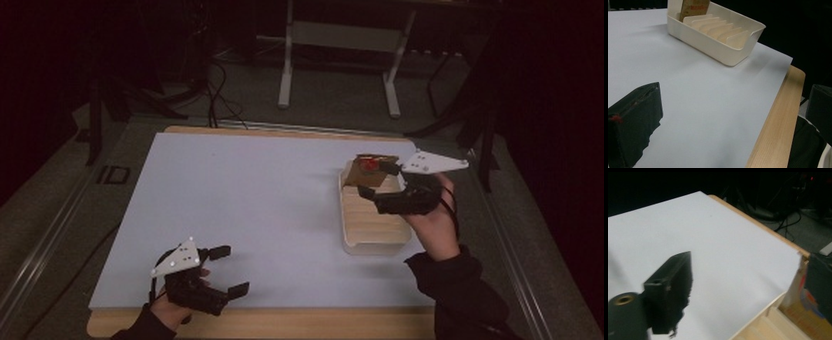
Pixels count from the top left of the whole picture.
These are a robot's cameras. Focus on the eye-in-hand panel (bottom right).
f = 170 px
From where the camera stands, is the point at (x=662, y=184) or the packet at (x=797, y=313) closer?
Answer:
The packet at (x=797, y=313)
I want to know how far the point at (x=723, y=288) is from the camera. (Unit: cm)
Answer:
Approximately 35.7 cm
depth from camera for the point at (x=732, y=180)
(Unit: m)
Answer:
Approximately 1.549 m
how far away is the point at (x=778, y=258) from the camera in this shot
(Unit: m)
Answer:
Approximately 0.423 m
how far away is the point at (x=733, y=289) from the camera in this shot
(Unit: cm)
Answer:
Approximately 35.6 cm
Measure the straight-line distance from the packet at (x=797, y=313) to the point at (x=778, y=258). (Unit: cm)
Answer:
Approximately 21.2 cm
